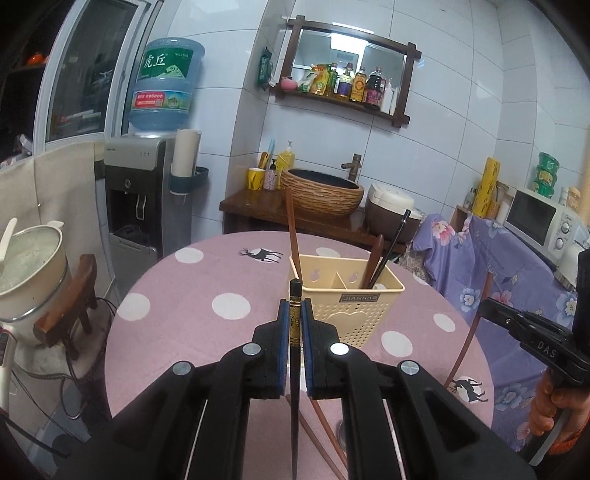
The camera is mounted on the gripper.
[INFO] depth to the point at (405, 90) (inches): 36.2
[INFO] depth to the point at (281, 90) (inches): 38.7
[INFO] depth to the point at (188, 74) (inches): 23.1
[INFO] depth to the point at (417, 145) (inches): 42.4
